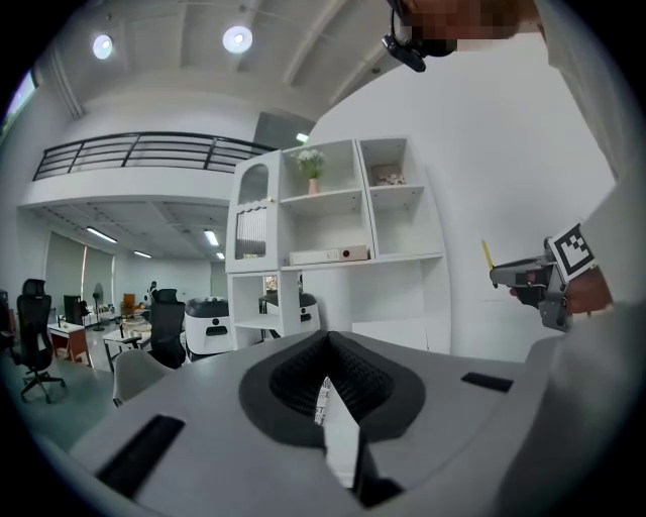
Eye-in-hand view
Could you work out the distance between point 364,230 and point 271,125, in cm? Best guess: 387.9cm.
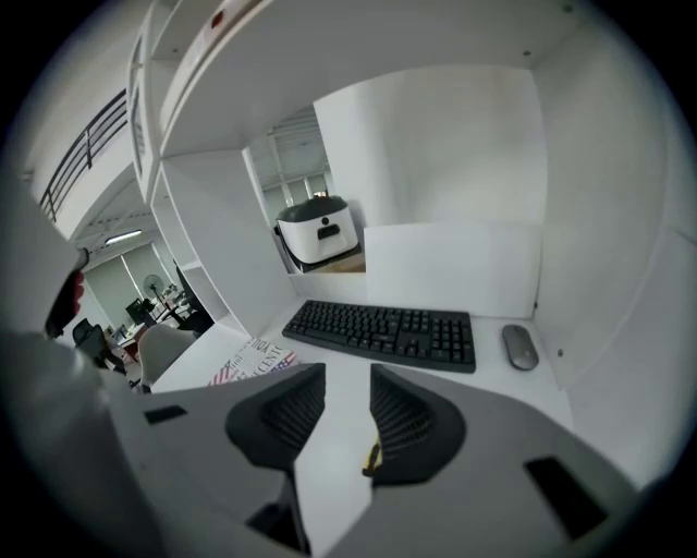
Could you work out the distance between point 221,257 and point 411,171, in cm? Best guess: 72.6cm.
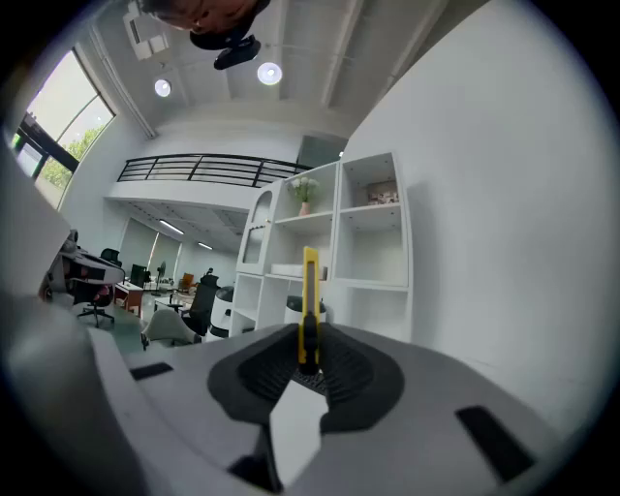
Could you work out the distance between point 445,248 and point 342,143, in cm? Best guess: 394.0cm.
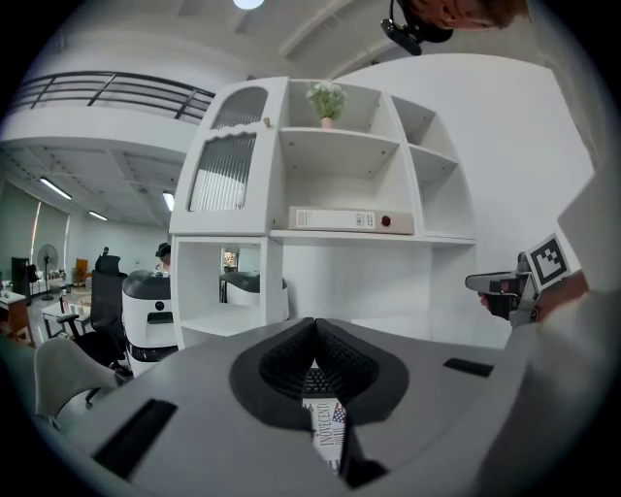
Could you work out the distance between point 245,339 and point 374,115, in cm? Best guess: 85.8cm.
